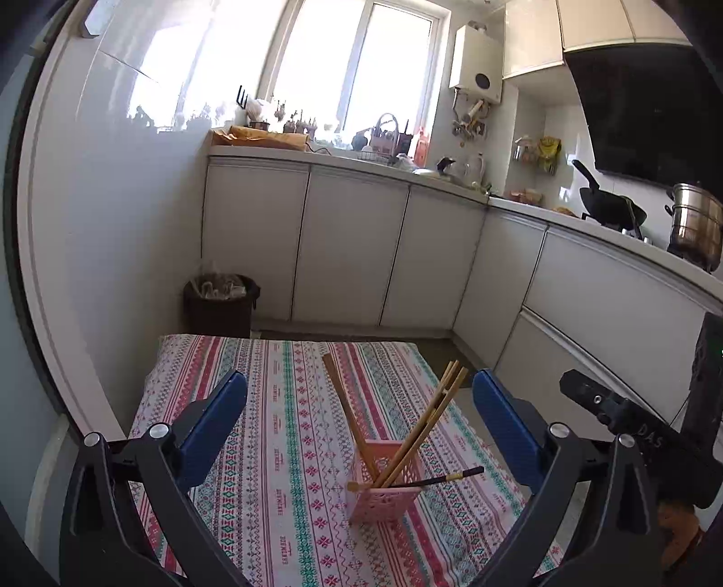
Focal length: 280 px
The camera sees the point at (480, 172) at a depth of 1536 mm.
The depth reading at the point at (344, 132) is 1524 mm.
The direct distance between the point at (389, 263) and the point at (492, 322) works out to 528 mm.
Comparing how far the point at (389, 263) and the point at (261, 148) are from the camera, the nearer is the point at (261, 148).
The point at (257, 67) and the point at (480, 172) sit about 1518 mm from each other.
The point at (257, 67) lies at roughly 1132 mm from the camera.
